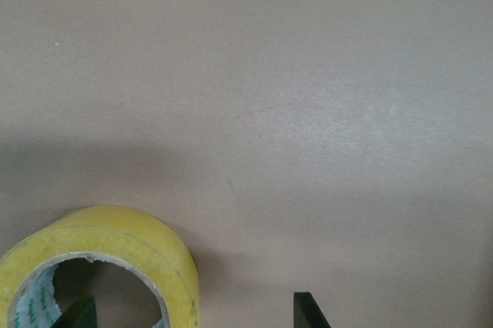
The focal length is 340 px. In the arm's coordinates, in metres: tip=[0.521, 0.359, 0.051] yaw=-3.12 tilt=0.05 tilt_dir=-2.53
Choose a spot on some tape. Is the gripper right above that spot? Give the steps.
Tape: at (17, 308)
Where the gripper would land: (195, 299)
Offset right in the image ≈ -0.085 m
Offset up in the image ≈ -0.002 m
Image right, in the arm's axes = (cos(yaw), sin(yaw)) = (cos(-3.12), sin(-3.12)) = (-1.000, -0.022)
Image up, in the arm's axes = (-sin(yaw), cos(yaw)) = (0.022, -1.000)
Move = offset right · image right + offset up · image up = -0.085 · (-1.000, -0.022) + (-0.002) · (0.022, -1.000) = (0.085, 0.004) m
Goal = tip + move = (0.521, 0.359) + (0.085, 0.004) = (0.606, 0.363) m
Length of the move = √(0.085² + 0.004²) = 0.085 m
Lined up (within 0.02 m)? 0.085 ≥ 0.02, so no
